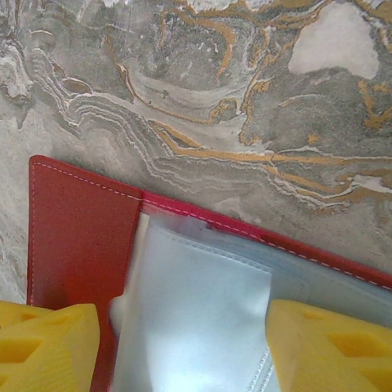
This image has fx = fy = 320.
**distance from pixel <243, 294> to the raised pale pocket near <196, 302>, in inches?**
0.7 inches

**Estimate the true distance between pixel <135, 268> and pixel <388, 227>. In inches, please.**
3.2 inches

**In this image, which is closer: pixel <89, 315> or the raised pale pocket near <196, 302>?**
pixel <89, 315>

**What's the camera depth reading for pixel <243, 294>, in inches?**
3.9 inches

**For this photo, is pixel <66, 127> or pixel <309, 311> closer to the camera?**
pixel <309, 311>

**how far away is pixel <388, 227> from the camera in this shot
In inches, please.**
3.3 inches

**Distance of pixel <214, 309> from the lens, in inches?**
4.1 inches

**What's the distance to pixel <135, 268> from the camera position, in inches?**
4.7 inches

